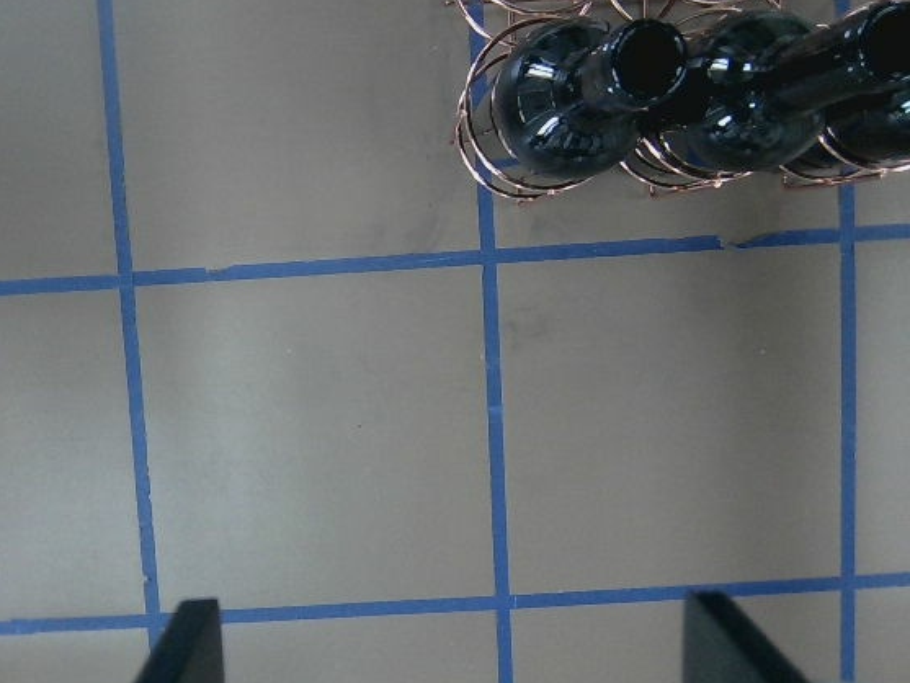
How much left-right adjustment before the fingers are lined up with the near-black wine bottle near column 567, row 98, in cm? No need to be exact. right: 6
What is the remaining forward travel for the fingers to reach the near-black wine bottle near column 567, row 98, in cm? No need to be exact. 17
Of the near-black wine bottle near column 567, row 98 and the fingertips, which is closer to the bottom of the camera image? the fingertips
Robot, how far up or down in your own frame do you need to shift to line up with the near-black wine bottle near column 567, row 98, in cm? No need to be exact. up: 14
